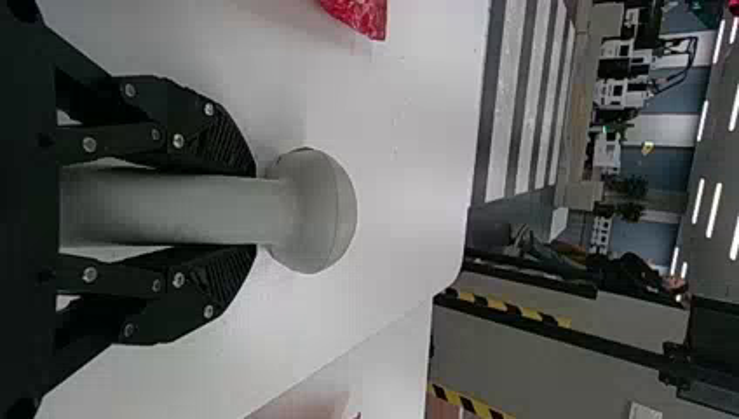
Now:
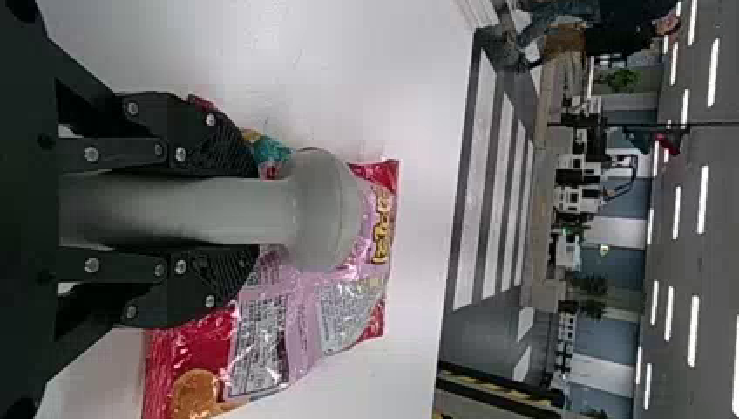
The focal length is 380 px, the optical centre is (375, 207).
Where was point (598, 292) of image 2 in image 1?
[637, 195]
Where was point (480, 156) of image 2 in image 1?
[514, 35]
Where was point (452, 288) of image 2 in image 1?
[482, 182]
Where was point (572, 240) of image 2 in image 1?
[613, 138]
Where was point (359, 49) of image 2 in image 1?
out of view
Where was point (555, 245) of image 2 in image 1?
[593, 144]
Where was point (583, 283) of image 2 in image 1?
[621, 186]
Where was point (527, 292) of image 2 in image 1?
[561, 192]
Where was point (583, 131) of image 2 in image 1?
[634, 12]
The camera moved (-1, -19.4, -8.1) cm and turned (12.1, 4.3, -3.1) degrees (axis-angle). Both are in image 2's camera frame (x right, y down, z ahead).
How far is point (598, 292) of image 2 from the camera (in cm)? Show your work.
Match in image 1: (637, 195)
Lens distortion: small
Corrected for the turn = (637, 195) rotated by (-12.1, -4.3, 3.1) degrees = (599, 288)
Disparity in y = 288 - 292 = -4 px, too small to triangulate
Depth ≈ 1332.6 cm
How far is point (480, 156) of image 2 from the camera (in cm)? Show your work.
Match in image 1: (514, 35)
Lens distortion: small
Corrected for the turn = (514, 35) rotated by (-12.1, -4.3, 3.1) degrees = (481, 133)
Disparity in y = 133 - 156 = -23 px
Pixels from centre = 133 - 207 = -74 px
Depth = (focal length × move down - pixels from centre × move ahead) / disparity = (380 × (-19.4) - (-74) × (-8.1)) / (-23) = (-7372 - 599.4) / (-23) = -7971.4 / (-23) = 346.6 cm
